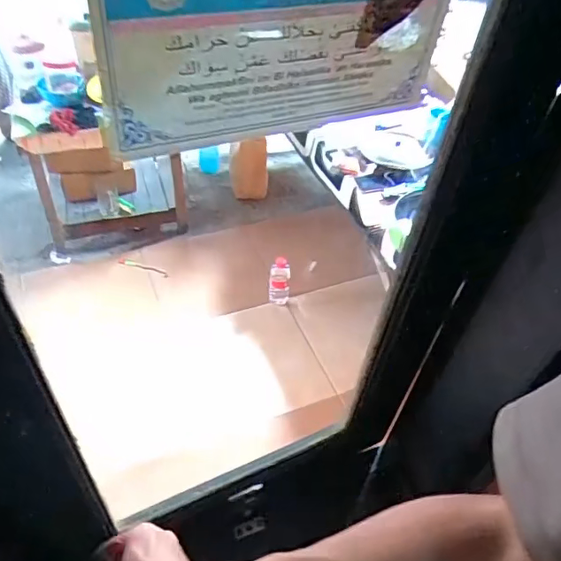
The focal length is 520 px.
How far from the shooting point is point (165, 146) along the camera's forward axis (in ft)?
0.736

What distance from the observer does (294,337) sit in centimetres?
171.2

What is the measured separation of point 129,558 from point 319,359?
131.8 centimetres

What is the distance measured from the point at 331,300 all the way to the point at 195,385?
1.778 ft

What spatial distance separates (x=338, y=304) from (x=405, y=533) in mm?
1471

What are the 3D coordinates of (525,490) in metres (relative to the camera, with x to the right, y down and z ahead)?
(0.135, 0.116, 0.284)

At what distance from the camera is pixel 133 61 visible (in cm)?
19.2

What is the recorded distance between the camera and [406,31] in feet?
0.795

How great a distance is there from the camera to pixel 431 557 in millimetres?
319

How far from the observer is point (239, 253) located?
1.850m

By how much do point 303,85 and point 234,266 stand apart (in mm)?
1631

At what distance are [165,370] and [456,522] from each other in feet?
4.616

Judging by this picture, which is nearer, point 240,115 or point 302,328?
point 240,115

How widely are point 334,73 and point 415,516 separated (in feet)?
0.907

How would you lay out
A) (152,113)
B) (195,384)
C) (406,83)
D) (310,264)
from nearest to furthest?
(152,113) < (406,83) < (195,384) < (310,264)

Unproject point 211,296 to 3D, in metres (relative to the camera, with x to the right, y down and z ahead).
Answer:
(-0.247, 0.058, 1.830)

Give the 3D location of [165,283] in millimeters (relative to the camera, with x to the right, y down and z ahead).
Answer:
(-406, 11, 1811)

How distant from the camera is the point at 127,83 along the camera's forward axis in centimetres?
19.8

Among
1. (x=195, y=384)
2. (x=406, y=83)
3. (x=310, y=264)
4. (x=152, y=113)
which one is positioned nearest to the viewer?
(x=152, y=113)

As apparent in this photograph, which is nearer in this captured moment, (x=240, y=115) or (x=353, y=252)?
(x=240, y=115)

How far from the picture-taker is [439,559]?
0.317 metres

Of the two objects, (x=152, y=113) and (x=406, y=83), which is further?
(x=406, y=83)

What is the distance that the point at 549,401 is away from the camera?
0.295 metres
